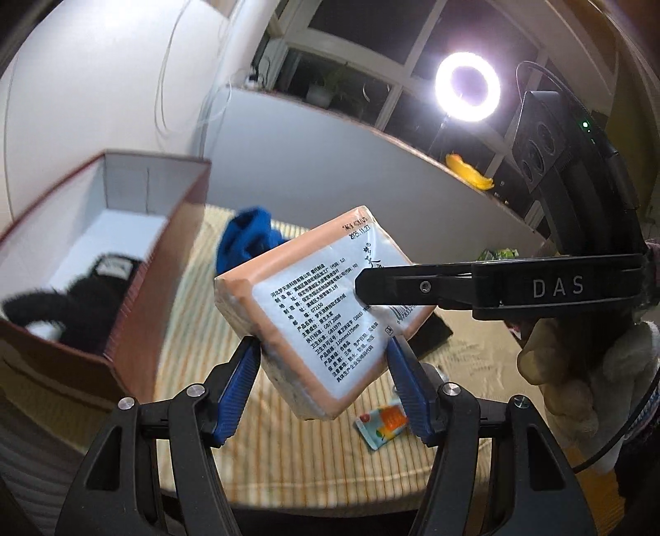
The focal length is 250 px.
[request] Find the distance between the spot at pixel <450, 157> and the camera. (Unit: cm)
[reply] Around 84.9 centimetres.
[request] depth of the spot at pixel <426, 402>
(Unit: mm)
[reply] Around 72 millimetres.
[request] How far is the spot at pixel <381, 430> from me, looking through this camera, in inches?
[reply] Around 7.9 inches.
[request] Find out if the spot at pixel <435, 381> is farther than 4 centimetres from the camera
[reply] Yes.
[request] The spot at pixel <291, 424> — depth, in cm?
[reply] Around 18.6 centimetres.
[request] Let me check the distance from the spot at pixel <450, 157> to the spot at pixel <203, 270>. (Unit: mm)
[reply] Around 972 millimetres.
